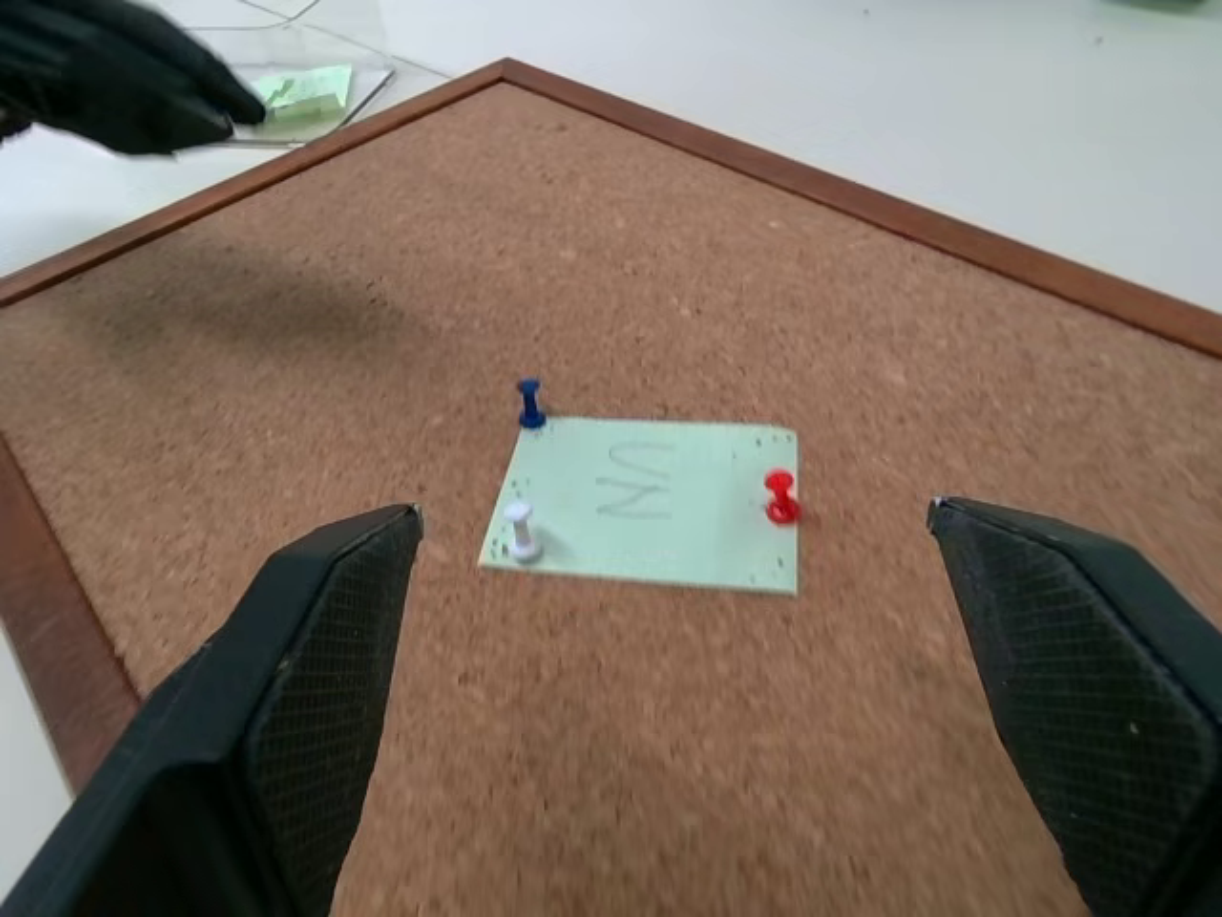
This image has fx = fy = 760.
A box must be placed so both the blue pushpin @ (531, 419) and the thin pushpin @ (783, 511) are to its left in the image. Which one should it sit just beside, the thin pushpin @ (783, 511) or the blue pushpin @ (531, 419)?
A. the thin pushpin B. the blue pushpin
A
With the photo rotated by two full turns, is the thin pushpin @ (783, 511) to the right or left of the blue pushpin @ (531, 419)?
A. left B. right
B
